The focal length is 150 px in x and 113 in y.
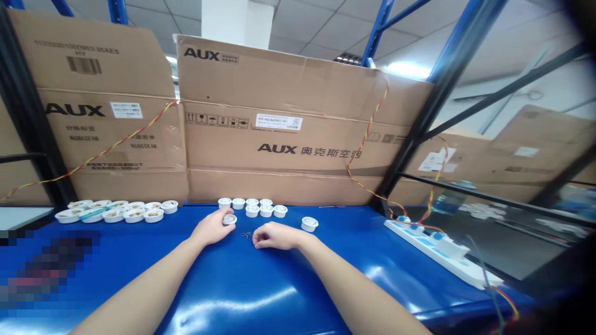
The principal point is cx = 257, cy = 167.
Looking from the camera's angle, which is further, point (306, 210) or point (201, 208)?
point (306, 210)

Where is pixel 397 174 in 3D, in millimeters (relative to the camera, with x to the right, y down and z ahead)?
(547, 34, 578)

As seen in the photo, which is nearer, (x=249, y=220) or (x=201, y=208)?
(x=249, y=220)

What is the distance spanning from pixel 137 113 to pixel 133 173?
0.24m

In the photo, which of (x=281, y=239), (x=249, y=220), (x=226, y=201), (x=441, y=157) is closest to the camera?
(x=281, y=239)

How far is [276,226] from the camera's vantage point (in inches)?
14.18

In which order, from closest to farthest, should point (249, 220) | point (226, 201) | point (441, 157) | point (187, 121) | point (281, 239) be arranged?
point (281, 239)
point (187, 121)
point (249, 220)
point (226, 201)
point (441, 157)

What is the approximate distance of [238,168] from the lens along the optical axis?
532 mm

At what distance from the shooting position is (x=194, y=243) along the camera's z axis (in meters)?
0.33

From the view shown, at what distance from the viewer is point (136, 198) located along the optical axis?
51.0cm

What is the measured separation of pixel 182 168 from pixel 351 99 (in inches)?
23.61

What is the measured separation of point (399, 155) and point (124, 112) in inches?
36.89

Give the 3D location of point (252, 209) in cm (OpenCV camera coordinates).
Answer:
(-1.8, 18.7, 50.3)

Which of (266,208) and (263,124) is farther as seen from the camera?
(266,208)

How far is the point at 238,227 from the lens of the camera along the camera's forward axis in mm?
447

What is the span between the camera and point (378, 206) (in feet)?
2.11

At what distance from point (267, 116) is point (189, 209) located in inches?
19.50

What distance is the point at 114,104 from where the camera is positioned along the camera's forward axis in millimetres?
384

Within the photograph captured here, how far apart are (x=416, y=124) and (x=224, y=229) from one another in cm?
78.8

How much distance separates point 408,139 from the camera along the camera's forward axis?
550 mm

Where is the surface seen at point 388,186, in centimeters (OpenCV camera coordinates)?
(55.2, 10.1, 62.1)

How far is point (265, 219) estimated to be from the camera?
0.52 m

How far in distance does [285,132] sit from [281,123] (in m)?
0.04
